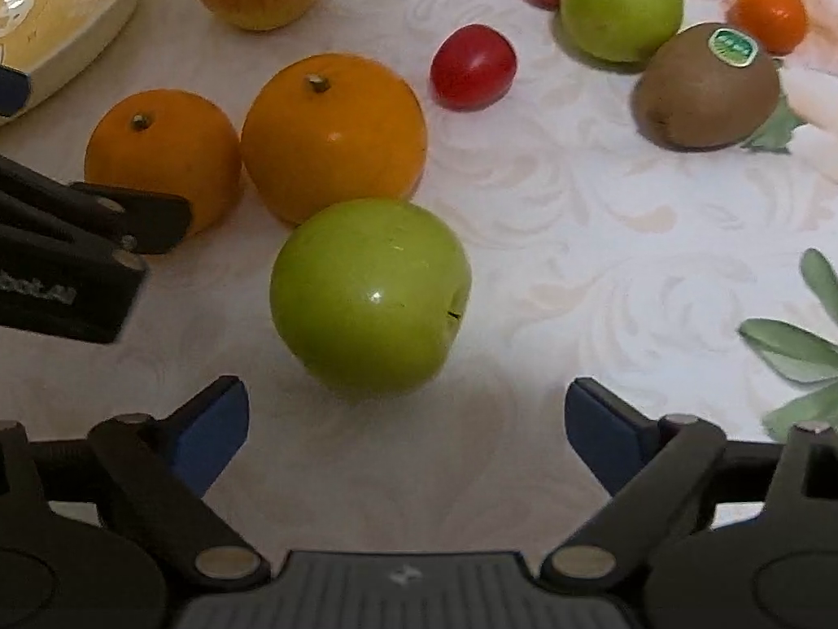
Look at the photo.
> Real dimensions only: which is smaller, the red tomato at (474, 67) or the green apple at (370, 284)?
red tomato
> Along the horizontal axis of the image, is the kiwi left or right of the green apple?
right
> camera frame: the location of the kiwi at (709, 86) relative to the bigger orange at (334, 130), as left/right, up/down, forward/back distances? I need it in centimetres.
right: 13.2, up: 2.4, forward: 2.0
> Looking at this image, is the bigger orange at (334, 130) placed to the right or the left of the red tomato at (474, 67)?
left
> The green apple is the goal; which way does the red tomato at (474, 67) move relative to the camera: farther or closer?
closer
